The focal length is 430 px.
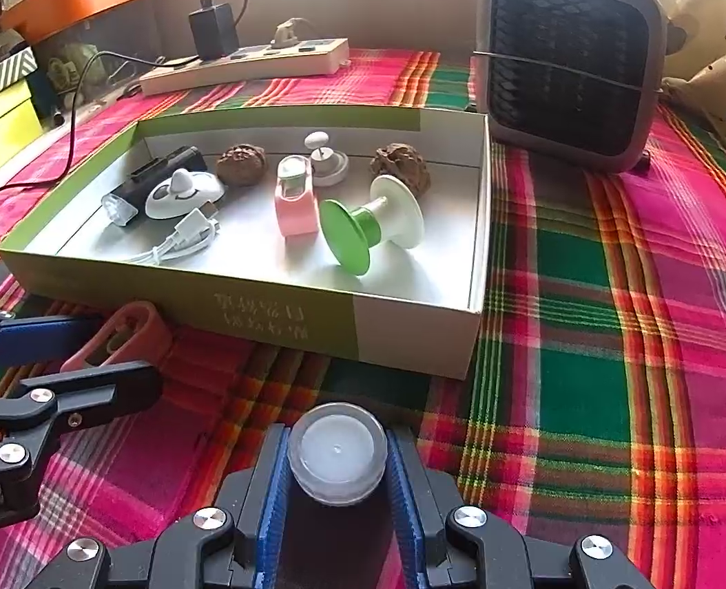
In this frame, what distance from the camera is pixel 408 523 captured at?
7.9 cm

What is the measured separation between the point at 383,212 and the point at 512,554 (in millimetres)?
135

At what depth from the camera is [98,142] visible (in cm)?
34.8

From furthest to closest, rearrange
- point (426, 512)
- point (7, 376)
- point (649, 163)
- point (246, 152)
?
1. point (649, 163)
2. point (246, 152)
3. point (7, 376)
4. point (426, 512)

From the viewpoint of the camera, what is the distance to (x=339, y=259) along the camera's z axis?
0.178 meters

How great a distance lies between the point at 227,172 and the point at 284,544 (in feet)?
0.621

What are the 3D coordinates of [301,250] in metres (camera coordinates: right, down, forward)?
(-0.028, -0.020, 0.193)

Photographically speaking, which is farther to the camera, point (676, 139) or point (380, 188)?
point (676, 139)

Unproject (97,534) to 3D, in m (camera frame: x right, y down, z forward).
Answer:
(-0.089, 0.079, 0.105)

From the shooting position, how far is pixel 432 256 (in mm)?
184

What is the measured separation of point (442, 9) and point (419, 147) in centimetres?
37.6

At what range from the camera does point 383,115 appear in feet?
0.742

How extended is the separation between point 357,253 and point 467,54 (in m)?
0.423

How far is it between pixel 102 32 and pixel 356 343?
2.116ft

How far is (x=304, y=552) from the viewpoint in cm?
10.5

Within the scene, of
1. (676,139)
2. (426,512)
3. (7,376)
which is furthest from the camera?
(676,139)

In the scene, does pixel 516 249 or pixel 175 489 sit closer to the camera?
pixel 175 489

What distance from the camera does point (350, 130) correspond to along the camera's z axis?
238 mm

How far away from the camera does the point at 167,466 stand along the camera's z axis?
4.88 inches

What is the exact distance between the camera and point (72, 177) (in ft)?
0.702

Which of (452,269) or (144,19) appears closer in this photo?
(452,269)

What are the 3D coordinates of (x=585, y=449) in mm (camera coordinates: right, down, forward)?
(75, 50, 120)
